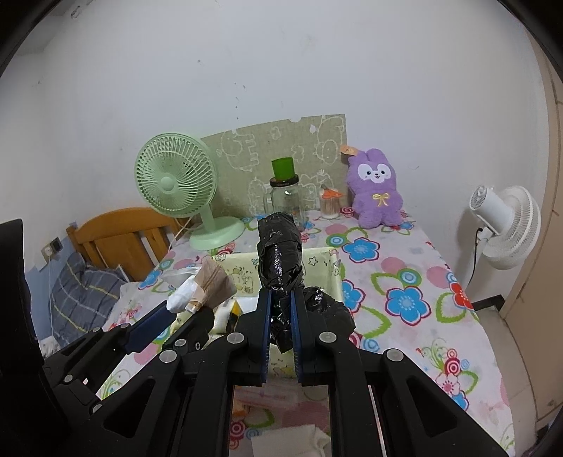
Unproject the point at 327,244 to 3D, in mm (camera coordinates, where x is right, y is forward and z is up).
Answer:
(109, 487, -8)

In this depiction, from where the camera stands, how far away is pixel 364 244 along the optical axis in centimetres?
46.0

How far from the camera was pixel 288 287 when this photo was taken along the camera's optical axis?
0.393 feet

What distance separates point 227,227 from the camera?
615 millimetres

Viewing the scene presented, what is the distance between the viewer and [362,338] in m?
0.268

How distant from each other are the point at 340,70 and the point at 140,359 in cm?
80.1

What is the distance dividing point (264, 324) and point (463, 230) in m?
0.898

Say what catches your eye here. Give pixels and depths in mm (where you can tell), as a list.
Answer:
- black plastic-wrapped roll (279, 253): 130 mm
- purple plush bunny (374, 188): 488 mm
- white fan (506, 225)

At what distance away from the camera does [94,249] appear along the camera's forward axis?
89.3cm

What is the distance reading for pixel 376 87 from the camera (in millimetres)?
447

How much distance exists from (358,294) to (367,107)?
49.7cm

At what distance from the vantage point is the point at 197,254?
1.806 ft

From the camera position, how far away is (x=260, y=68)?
1.510ft

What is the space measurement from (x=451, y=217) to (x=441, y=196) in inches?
4.17

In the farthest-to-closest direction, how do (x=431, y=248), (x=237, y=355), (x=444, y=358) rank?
(x=431, y=248), (x=444, y=358), (x=237, y=355)

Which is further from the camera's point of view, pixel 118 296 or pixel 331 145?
pixel 118 296

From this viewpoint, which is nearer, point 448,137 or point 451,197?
point 448,137

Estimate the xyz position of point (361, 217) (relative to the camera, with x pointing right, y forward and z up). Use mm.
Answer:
(203, 513, 60)
